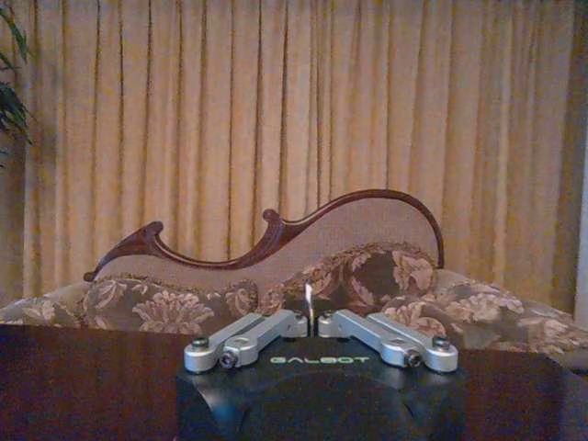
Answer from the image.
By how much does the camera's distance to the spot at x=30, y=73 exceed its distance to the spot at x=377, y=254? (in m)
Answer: 0.84 meters.
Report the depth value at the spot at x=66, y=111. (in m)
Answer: 2.27 meters.
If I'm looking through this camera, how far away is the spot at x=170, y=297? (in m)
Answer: 1.50 meters.
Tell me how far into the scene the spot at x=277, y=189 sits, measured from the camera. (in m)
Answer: 2.19 meters.
